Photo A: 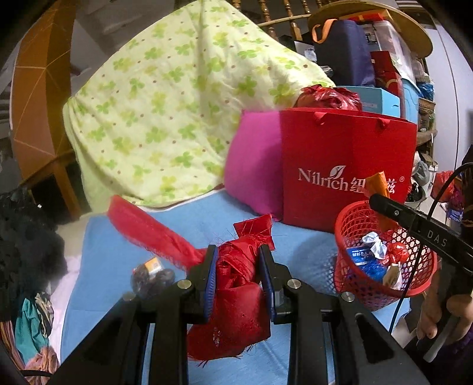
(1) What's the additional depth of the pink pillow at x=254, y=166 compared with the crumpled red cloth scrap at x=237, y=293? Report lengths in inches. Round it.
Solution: Estimated 19 in.
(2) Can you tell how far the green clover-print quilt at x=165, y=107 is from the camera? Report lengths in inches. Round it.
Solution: Estimated at 35 in.
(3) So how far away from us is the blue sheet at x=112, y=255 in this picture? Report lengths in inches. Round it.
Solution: Maybe 21 in.
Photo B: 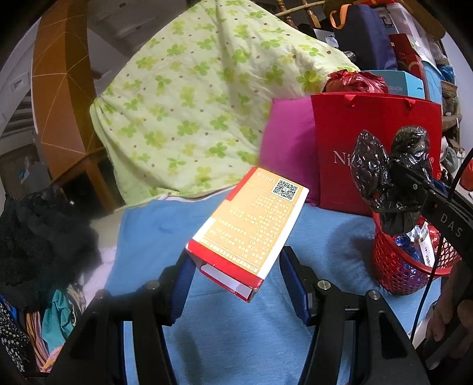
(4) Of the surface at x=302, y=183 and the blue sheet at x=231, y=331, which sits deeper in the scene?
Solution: My answer is the surface at x=302, y=183.
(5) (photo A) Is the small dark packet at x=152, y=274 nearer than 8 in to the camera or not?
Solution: No
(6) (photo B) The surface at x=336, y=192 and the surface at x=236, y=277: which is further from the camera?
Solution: I'd go with the surface at x=336, y=192.
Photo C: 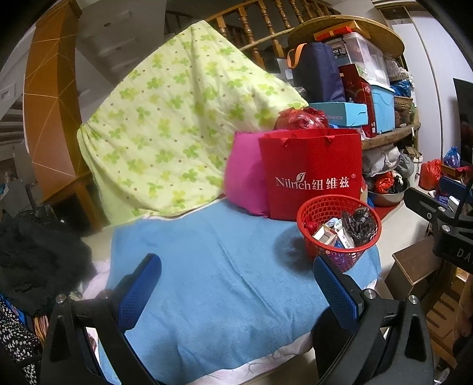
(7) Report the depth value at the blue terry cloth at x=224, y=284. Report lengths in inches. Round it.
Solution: I'd estimate 19 in.
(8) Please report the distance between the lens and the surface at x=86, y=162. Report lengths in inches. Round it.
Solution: The depth is 36 in.
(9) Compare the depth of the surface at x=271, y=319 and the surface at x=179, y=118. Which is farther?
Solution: The surface at x=179, y=118 is the farther one.
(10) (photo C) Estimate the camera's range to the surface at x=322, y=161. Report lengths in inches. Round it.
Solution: 19 in, roughly.
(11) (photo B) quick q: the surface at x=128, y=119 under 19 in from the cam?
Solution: No
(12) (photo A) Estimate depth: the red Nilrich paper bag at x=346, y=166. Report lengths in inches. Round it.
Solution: It's roughly 13 in from the lens.
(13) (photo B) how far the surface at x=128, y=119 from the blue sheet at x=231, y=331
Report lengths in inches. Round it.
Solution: Close to 45 in.
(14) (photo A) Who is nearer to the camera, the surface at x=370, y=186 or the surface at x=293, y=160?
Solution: The surface at x=370, y=186 is nearer.
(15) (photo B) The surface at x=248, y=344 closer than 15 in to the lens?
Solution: Yes
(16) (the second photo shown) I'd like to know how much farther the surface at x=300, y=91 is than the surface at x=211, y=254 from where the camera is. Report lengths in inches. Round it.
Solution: Roughly 20 in.
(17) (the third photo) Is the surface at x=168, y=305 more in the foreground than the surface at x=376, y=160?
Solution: Yes
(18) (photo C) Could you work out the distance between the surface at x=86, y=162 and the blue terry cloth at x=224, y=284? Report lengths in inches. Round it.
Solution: Straight line: 48 in.
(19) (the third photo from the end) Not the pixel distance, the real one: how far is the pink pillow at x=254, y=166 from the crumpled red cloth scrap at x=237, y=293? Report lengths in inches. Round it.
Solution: I get 20 in.
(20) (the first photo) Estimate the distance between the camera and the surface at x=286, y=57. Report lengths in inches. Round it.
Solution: The depth is 23 in.
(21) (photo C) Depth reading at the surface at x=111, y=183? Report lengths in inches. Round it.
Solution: It's 39 in away.
